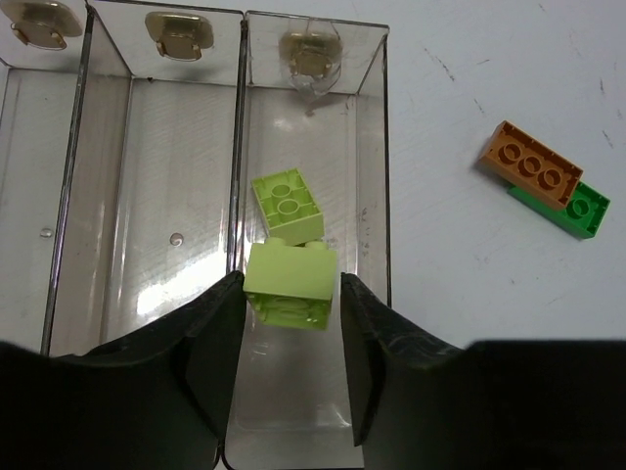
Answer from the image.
If the camera fired its flash, would the bright green lego at (290,279) catch less of that light than the orange lego at (520,159)?
no

A gripper sweeps horizontally across the image from the left edge to the right edge. Which does it pass first, the orange lego at (520,159) or the bright green lego at (290,279)?
the bright green lego

Which direction word would mislead someone about where the bright green lego at (290,279) is relative to the orange lego at (520,159), left or right?
right

